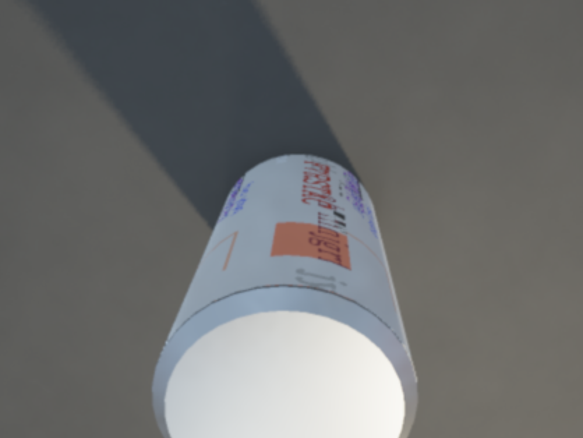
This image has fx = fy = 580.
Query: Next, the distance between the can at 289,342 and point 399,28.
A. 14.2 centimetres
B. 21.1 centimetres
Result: A. 14.2 centimetres
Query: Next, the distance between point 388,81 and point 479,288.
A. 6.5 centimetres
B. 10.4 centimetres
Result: B. 10.4 centimetres
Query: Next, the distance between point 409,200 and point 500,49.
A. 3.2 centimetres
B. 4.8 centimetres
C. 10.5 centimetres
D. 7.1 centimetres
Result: D. 7.1 centimetres
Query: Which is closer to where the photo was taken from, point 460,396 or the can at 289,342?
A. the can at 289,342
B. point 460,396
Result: A. the can at 289,342
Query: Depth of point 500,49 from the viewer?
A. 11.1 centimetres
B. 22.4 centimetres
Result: B. 22.4 centimetres
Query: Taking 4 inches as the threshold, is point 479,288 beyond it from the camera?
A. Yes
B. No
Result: A. Yes
